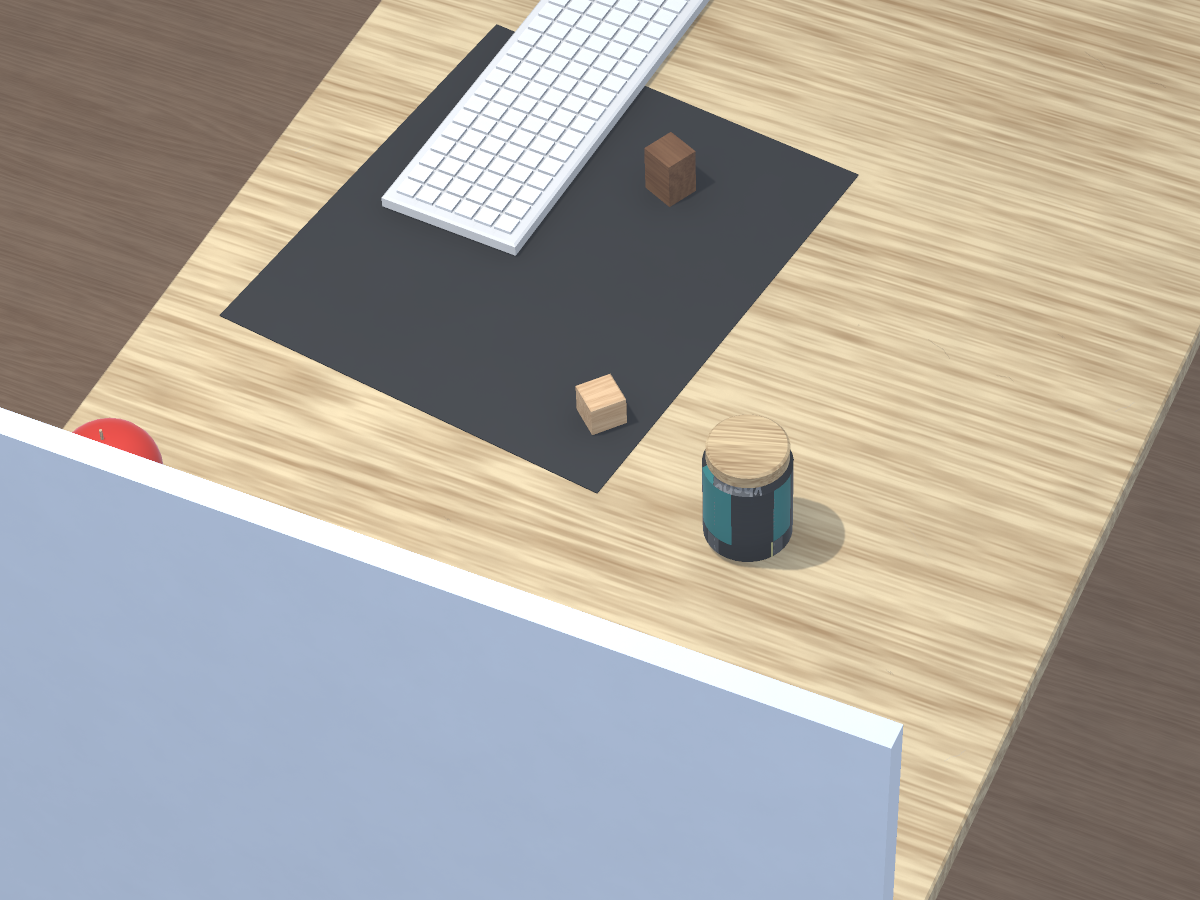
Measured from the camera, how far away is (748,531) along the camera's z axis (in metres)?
2.61

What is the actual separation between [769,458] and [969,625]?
20.0cm

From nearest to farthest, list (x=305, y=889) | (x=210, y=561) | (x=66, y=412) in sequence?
(x=210, y=561) < (x=305, y=889) < (x=66, y=412)

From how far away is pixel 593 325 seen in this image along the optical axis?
2.81 m

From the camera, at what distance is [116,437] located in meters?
2.65

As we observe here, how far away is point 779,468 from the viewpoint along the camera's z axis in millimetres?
2574

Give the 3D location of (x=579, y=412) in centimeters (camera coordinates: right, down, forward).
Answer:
(-1.6, -3.0, 274.6)

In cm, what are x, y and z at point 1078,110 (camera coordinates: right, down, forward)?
(41.4, -29.3, 296.0)

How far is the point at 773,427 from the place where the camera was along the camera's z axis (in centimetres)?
259.7

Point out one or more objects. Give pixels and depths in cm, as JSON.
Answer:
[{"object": "keyboard", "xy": [537, 116], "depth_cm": 295.3}, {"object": "jar", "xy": [747, 488], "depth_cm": 257.9}]

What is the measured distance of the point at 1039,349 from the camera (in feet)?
9.12

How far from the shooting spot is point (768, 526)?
261.1 centimetres

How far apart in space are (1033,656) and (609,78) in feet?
2.30

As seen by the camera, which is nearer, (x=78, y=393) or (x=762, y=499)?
(x=762, y=499)

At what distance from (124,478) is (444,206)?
0.68m

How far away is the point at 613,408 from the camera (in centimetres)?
272.0

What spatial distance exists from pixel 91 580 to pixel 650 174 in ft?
2.38

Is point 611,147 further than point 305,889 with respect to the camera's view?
Yes
